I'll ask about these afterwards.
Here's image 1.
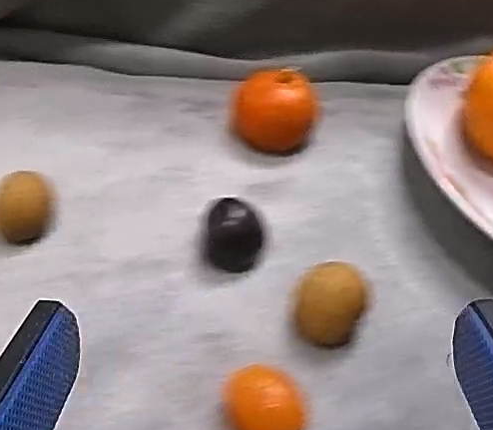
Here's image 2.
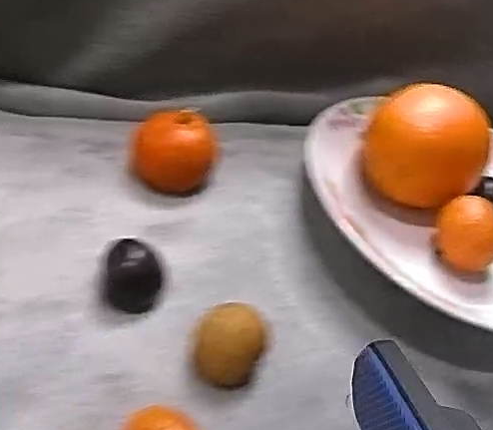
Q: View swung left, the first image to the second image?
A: No.
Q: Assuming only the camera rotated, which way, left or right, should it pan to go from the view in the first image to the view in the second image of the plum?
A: Right.
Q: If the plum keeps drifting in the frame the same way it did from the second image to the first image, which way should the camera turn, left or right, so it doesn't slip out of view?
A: Right.
